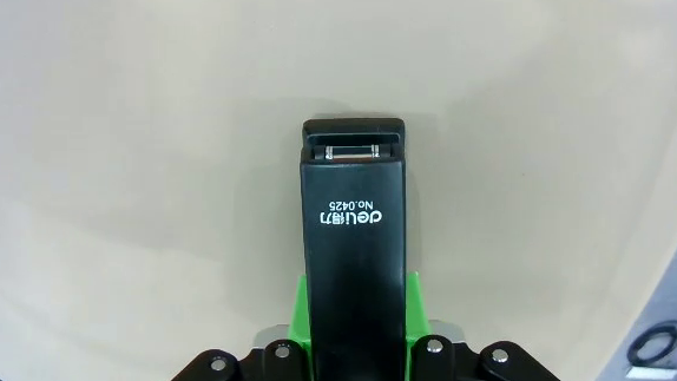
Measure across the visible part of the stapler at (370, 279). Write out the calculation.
Real size ≈ 2.8 cm
Endpoints: (307, 280), (406, 279)
Size in the image = sqrt((406 - 307)^2 + (280 - 279)^2) = 99 px
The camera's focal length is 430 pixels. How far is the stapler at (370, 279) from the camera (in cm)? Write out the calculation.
Distance = focal length * real size / size in the image = 430 * 2.8 / 99 = 12.2 cm
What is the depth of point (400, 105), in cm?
13.4
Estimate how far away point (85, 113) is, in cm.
15.0
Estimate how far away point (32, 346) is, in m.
0.26
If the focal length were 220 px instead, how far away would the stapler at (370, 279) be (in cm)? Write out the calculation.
Distance = focal length * real size / size in the image = 220 * 2.8 / 99 = 6.2 cm
